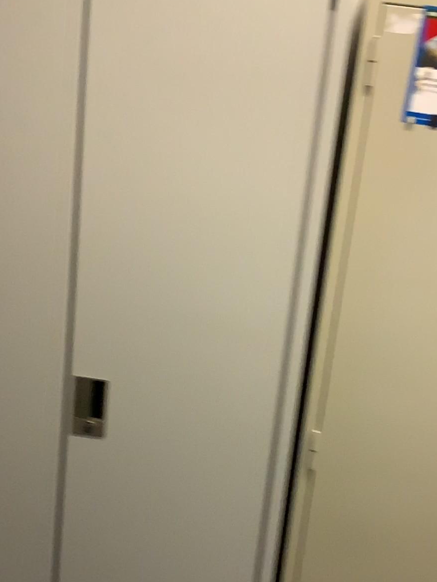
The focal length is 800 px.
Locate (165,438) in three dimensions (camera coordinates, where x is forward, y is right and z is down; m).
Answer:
(1.71, -0.11, 0.32)

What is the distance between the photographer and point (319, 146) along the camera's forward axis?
1.55 metres

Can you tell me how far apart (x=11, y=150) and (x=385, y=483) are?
1043 mm

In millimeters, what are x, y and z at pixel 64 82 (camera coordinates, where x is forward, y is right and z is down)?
(1603, -299, -404)

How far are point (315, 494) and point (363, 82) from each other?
33.8 inches

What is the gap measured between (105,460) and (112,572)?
10.8 inches

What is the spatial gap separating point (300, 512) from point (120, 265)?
0.66 meters

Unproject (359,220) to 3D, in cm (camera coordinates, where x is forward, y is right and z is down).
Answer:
(159, 28, -14)

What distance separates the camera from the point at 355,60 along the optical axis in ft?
4.98

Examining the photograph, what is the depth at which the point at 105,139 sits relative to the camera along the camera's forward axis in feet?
5.28

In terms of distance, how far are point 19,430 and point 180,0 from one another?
953 mm

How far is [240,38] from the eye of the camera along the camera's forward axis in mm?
1536

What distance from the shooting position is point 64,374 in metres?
1.72

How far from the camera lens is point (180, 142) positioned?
159cm

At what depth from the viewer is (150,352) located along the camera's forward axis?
1.68 m

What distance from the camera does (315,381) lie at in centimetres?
167

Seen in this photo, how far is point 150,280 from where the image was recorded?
5.42 ft
